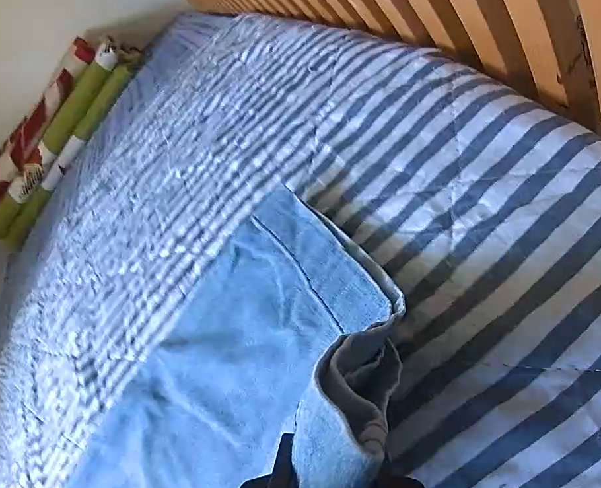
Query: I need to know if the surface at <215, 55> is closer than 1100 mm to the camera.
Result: yes
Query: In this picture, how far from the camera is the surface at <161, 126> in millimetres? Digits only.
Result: 598
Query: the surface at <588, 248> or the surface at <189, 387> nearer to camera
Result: surface at <588, 248>
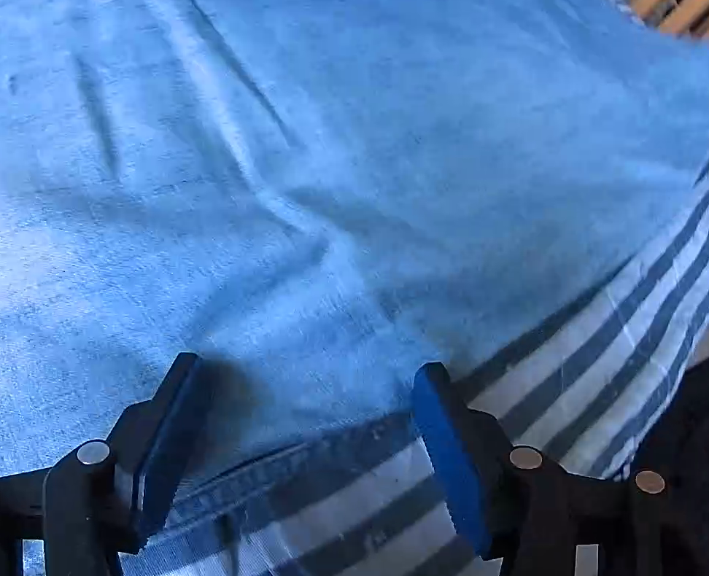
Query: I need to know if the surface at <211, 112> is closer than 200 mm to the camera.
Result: yes
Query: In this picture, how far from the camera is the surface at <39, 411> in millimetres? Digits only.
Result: 89
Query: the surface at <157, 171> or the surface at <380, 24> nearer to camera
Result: surface at <157, 171>
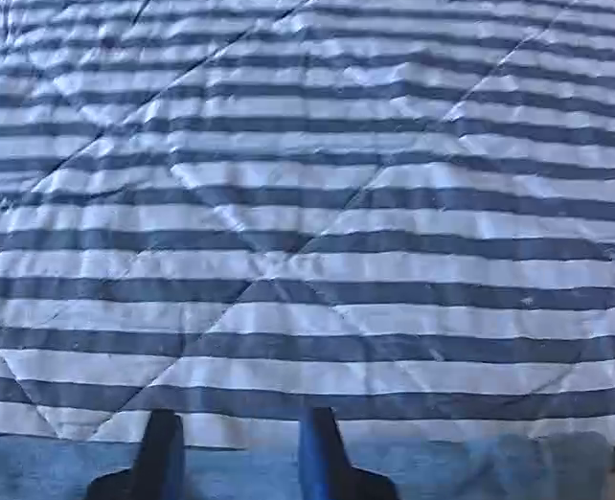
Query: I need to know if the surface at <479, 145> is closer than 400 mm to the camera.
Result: yes
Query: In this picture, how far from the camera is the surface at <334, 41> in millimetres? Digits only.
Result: 294
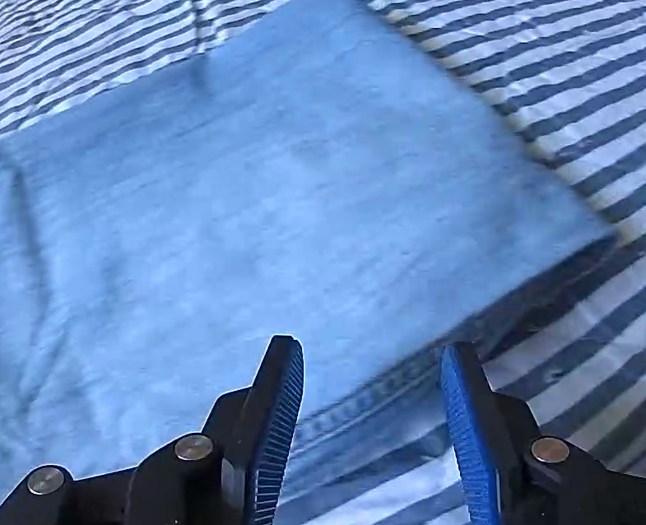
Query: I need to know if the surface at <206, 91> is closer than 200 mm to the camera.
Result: no
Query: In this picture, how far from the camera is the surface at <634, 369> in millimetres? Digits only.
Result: 180
